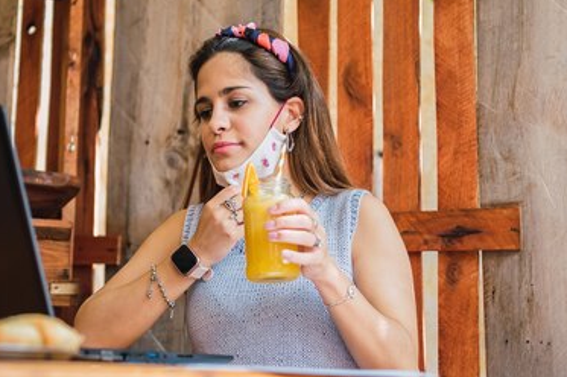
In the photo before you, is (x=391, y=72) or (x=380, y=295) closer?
(x=380, y=295)

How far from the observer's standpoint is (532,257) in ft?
7.42

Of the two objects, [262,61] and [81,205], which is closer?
[262,61]

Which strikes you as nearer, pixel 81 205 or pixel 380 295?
pixel 380 295

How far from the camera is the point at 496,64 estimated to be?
238cm

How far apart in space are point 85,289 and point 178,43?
2.78 ft

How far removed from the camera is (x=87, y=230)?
2.93 m

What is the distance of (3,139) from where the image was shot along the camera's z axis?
41.1 inches

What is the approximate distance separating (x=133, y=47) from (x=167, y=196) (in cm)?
54

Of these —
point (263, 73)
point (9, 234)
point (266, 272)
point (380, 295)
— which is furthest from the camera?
point (263, 73)

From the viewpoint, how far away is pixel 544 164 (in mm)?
2278

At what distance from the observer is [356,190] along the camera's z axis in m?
2.05

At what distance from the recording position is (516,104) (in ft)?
7.66

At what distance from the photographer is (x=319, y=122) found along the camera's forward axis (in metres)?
2.23

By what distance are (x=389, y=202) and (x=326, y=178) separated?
1.15ft

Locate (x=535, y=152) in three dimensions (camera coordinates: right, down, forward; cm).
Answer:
(62, -9, 229)

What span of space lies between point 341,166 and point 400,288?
0.50 m

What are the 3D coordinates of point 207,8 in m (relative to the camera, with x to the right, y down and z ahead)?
(-0.24, -0.57, 2.90)

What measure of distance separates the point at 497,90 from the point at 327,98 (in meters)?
0.48

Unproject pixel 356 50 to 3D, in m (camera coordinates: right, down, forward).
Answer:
(0.20, -0.38, 2.58)

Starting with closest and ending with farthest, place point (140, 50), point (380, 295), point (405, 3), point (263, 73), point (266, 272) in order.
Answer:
point (266, 272)
point (380, 295)
point (263, 73)
point (405, 3)
point (140, 50)

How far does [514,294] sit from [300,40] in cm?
95

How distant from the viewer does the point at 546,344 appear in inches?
87.2
